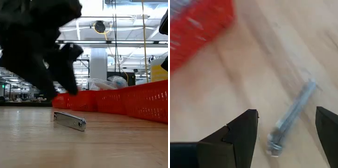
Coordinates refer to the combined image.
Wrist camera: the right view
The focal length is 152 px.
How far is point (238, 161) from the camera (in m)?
0.067
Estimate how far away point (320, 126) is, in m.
0.096
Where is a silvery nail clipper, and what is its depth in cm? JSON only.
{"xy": [292, 114], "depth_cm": 14.9}
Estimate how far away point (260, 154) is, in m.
0.146
